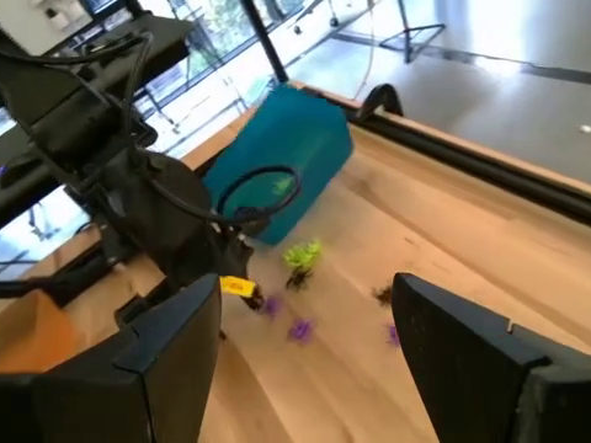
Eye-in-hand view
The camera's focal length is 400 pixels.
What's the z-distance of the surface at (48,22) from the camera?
249.0 cm.
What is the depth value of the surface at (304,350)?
39.1 cm.
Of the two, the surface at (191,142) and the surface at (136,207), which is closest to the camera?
The surface at (136,207).
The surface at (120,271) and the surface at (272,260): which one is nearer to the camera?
The surface at (272,260).
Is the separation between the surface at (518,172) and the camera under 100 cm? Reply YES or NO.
YES.
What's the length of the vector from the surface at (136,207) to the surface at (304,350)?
21.2 cm.
